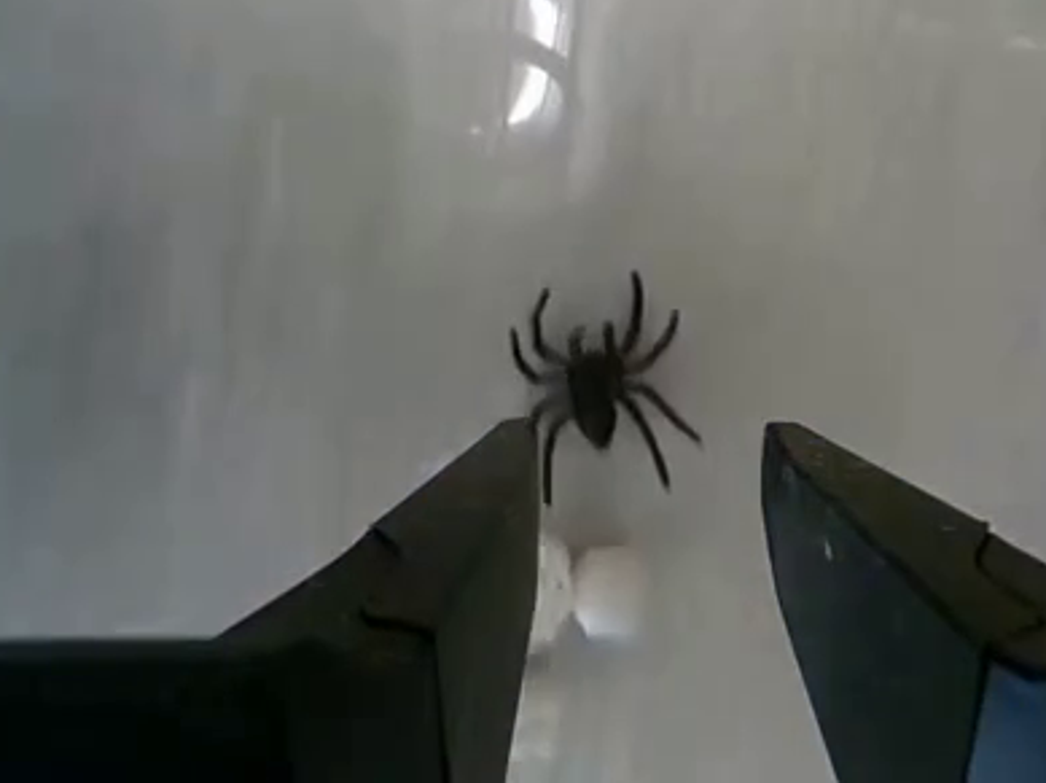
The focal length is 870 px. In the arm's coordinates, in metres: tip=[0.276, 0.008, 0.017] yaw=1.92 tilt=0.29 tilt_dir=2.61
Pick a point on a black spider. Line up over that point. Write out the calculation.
Black spider: pixel (595, 378)
Going straight down, the gripper lands at: (605, 407)
Offset right in the image ≈ -0.001 m
Offset up in the image ≈ 0.005 m
Image right, in the arm's axes = (cos(yaw), sin(yaw)) = (cos(1.92), sin(1.92)) = (-0.342, 0.940)
Image up, in the arm's axes = (-sin(yaw), cos(yaw)) = (-0.940, -0.342)
Move = offset right × image right + offset up × image up = -0.001 × (-0.342, 0.940) + 0.005 × (-0.940, -0.342) = (-0.004, -0.003) m
Goal = tip + move = (0.276, 0.008) + (-0.004, -0.003) = (0.272, 0.005) m
Distance to move = √((-0.004)² + (-0.003)²) = 0.005 m
Already lined up (within 0.02 m)? 0.005 < 0.02, so yes
